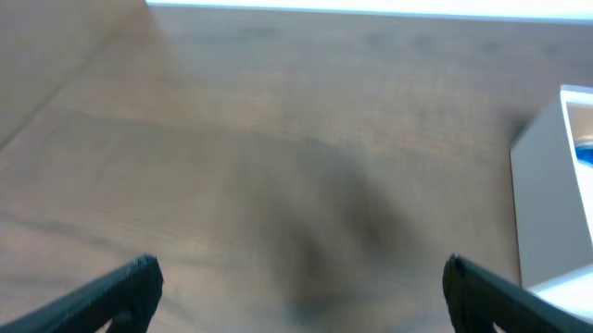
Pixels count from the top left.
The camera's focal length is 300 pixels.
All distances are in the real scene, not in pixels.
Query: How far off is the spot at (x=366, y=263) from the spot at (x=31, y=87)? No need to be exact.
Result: roughly 58 centimetres
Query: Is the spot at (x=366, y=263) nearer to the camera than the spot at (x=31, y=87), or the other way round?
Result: That would be the spot at (x=366, y=263).
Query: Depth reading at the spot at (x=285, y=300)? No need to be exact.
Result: 30 centimetres, roughly.
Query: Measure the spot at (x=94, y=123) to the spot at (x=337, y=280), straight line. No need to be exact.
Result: About 43 centimetres, straight-line.
